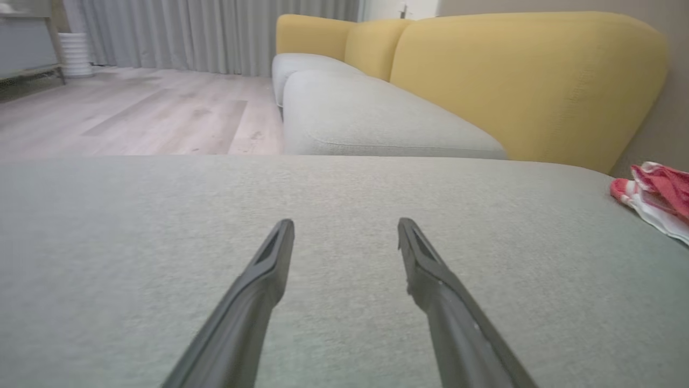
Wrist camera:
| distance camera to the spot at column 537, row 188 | 36 centimetres |
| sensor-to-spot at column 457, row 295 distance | 7 centimetres |
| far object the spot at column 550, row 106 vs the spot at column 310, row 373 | the spot at column 550, row 106 |
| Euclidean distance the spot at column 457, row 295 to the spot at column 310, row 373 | 10 centimetres |
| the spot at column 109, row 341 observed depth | 13 centimetres |
